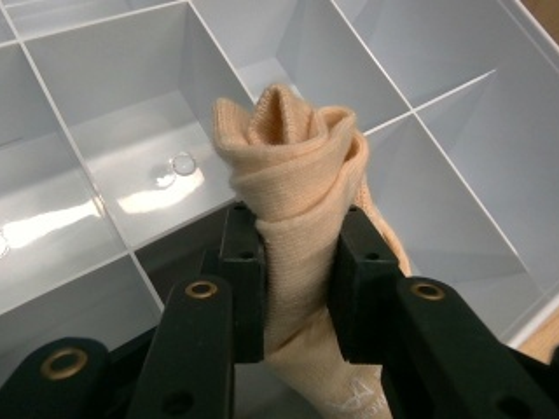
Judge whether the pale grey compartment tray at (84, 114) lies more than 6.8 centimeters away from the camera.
Yep.
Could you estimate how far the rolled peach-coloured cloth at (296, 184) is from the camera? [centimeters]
~7.8 centimeters.
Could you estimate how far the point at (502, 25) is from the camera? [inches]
~6.8 inches.
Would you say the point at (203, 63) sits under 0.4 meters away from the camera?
Yep.
